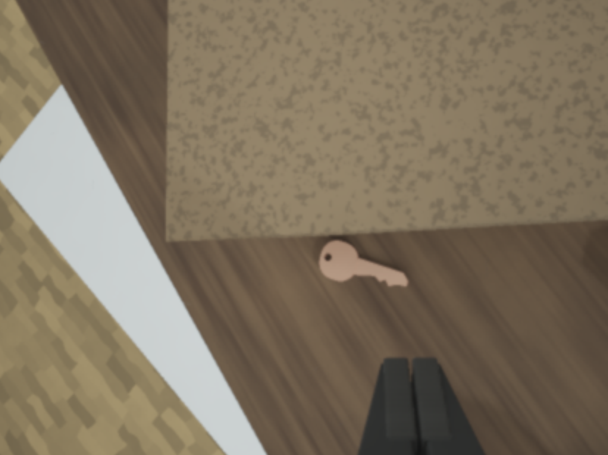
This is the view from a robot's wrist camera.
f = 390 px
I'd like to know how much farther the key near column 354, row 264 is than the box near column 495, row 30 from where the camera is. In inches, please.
About 4.1 inches.
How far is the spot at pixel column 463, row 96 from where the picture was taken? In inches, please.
About 3.6 inches.
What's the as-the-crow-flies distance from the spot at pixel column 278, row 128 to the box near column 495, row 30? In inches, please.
About 2.5 inches.
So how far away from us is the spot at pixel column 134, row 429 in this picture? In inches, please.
About 54.0 inches.
